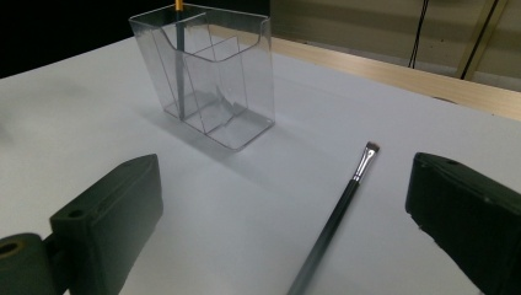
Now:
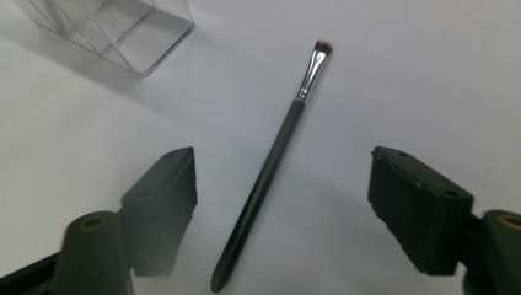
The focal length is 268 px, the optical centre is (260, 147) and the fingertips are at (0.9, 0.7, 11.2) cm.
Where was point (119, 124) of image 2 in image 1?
[215, 181]
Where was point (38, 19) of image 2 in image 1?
[169, 106]
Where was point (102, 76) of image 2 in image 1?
[205, 148]
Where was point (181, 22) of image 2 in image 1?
[266, 120]
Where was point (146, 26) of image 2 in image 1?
[240, 119]
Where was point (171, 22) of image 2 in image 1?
[258, 119]
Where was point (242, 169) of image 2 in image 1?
[309, 223]
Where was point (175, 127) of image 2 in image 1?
[257, 188]
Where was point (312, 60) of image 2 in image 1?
[364, 155]
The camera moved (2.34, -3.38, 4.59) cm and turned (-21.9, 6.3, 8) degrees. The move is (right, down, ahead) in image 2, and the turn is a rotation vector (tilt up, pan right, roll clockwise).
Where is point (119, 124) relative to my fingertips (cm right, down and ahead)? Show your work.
In image 1: (215, 181)
Lens distortion: small
With the camera's turn undone = (215, 181) rotated by (21.9, -6.3, -8) degrees = (181, 85)
Parallax in x = 181 - 119 = 62 px
Pixels from centre = 181 - 260 = -79 px
Depth = (focal length * move right - pixels from centre * move ahead) / parallax = (268 * 2.34 - (-79) * 4.59) / 62 = (627.12 - (-362.61)) / 62 = 989.73 / 62 = 16.0 cm
Right of the camera = (x - centre x) * depth / focal length = (119 - 260) * 16.0 / 268 = -8.4 cm
Down from the camera = (y - centre y) * depth / focal length = (124 - 147) * 16.0 / 268 = -1.4 cm
From the fingertips = (right, down, depth) - fingertips = (-8.4, -1.4, 16.0) - (0.9, 0.7, 11.2) = (-9.3, -2.1, 4.8) cm
Between the fingers? no
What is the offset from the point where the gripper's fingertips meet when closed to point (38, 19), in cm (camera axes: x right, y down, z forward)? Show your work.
In image 1: (169, 106)
Lens distortion: small
With the camera's turn undone = (169, 106) rotated by (21.9, -6.3, -8) degrees = (105, 3)
Parallax in x = 105 - 38 = 67 px
Pixels from centre = 105 - 260 = -155 px
Depth = (focal length * move right - pixels from centre * move ahead) / parallax = (268 * 2.34 - (-155) * 4.59) / 67 = (627.12 - (-711.45)) / 67 = 1338.57 / 67 = 20.0 cm
Right of the camera = (x - centre x) * depth / focal length = (38 - 260) * 20.0 / 268 = -16.6 cm
Down from the camera = (y - centre y) * depth / focal length = (19 - 147) * 20.0 / 268 = -9.6 cm
From the fingertips = (right, down, depth) - fingertips = (-16.6, -9.6, 20.0) - (0.9, 0.7, 11.2) = (-17.5, -10.3, 8.8) cm
Between the fingers? no
